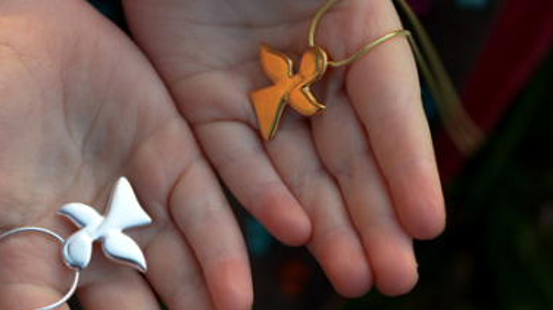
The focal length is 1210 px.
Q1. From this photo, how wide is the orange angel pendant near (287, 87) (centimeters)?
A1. 2.0cm

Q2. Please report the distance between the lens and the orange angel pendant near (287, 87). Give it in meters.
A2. 0.291m

